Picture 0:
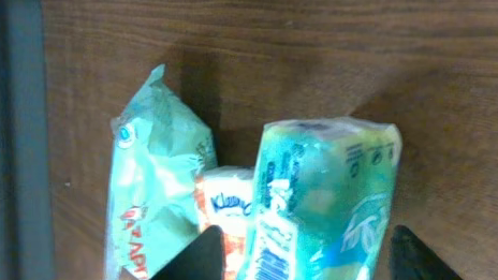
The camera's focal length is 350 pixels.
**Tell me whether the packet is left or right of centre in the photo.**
right

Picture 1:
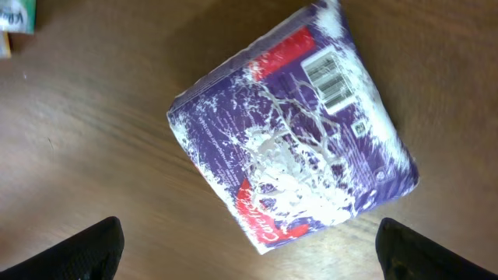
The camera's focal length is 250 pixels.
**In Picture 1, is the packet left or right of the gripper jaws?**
left

